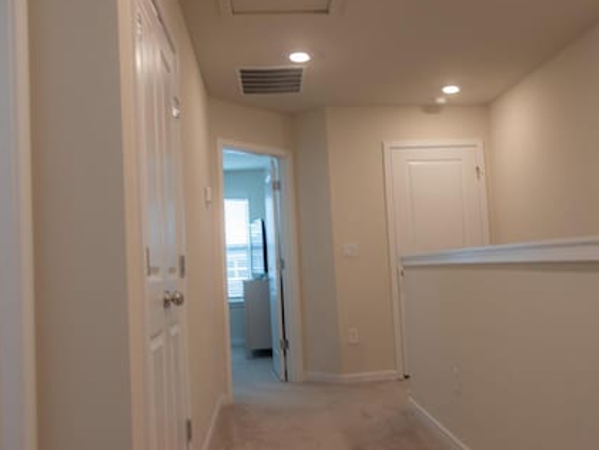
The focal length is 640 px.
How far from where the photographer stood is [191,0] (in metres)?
3.12

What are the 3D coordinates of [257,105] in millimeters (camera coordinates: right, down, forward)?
(-328, -948, 5075)

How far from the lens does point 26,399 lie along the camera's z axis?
55.0 inches

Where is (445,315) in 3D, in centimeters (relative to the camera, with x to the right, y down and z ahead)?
(75, 46, 321)

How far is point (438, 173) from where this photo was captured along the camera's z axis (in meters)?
5.33

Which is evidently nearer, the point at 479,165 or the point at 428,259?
the point at 428,259

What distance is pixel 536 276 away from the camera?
7.08ft

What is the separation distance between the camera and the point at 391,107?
5319 millimetres

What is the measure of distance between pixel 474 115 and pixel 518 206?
98cm

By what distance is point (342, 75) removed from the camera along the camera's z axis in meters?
4.39

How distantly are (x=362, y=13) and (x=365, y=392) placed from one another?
108 inches

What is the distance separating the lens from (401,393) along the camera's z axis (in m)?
4.62

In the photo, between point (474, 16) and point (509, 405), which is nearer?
point (509, 405)

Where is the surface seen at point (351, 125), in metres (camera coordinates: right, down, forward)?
(0.43, -0.83, 5.26)

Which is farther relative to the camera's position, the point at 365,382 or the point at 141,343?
the point at 365,382

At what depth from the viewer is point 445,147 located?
5337 millimetres

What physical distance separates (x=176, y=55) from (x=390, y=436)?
2.30m

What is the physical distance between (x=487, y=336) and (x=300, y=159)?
120 inches

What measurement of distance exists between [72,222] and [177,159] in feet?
4.25

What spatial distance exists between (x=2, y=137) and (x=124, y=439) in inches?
28.6

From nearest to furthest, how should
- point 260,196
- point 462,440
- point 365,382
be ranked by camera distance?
point 462,440 → point 365,382 → point 260,196

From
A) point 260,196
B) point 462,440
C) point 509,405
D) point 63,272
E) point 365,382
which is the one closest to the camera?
point 63,272

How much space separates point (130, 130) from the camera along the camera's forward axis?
5.43 ft
